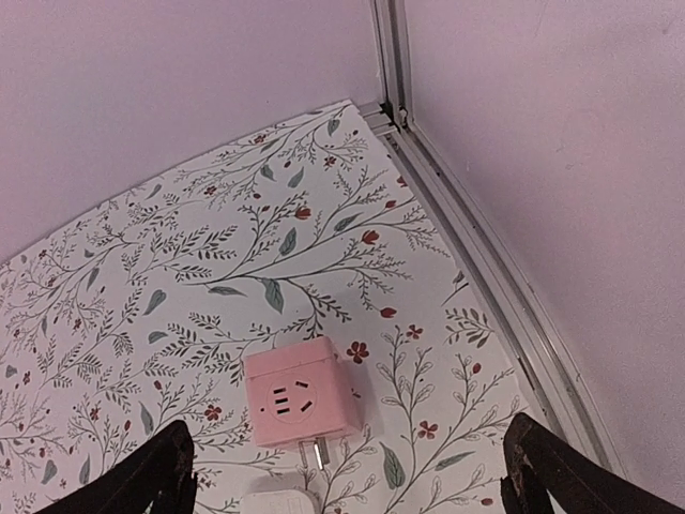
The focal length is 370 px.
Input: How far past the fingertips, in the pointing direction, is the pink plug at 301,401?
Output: 0.085 m.
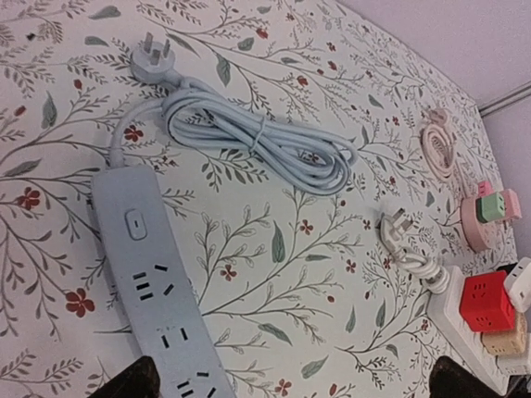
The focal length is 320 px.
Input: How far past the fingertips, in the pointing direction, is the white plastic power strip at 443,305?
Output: 0.207 m.
